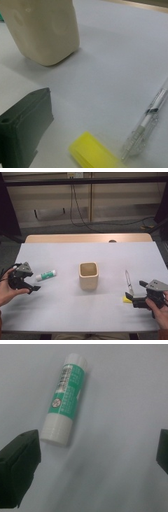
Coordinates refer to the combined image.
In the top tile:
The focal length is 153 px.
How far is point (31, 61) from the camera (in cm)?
24.6
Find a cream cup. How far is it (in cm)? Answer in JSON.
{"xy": [41, 28], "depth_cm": 18.6}
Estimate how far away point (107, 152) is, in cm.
12.6
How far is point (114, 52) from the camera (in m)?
0.256
